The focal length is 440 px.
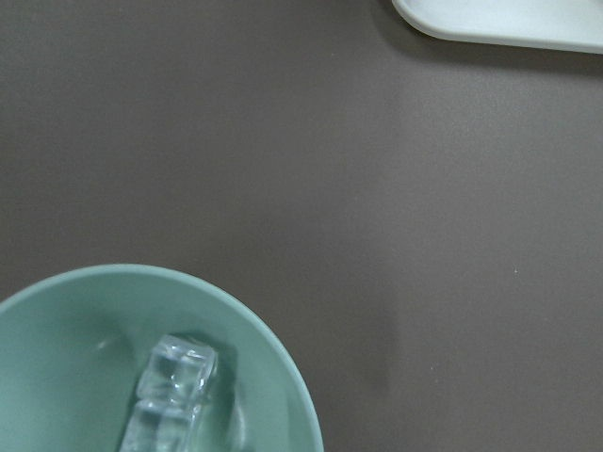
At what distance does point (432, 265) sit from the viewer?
0.199 meters

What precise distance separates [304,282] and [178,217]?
65 mm

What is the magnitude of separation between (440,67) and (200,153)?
125 mm

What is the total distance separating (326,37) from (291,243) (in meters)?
0.106

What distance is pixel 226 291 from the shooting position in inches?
7.66

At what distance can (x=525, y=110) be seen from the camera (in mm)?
213

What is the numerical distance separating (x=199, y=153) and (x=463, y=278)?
5.32 inches

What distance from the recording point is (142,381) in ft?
0.589

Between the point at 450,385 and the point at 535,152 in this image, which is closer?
the point at 450,385

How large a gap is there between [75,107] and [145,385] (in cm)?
13.4

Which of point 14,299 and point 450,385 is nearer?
point 14,299

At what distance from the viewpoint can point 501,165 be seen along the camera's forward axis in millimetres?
208

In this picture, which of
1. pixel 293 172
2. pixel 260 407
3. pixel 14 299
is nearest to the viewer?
pixel 14 299

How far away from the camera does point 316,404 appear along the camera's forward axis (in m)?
0.187

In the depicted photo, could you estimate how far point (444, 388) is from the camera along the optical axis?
18.9 cm

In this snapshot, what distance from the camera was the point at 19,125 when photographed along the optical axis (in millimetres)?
207

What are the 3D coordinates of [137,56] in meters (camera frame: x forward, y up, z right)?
(0.214, 0.083, -0.082)

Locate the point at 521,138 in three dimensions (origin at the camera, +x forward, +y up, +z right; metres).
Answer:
(0.210, 0.041, 0.106)

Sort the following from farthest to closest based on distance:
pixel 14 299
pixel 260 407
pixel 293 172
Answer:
pixel 293 172 > pixel 260 407 > pixel 14 299

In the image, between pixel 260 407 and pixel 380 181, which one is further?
pixel 380 181

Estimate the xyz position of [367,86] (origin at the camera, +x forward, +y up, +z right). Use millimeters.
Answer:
(214, 68, 32)

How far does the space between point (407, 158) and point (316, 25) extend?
3.23 inches

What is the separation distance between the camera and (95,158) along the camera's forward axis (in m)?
0.205
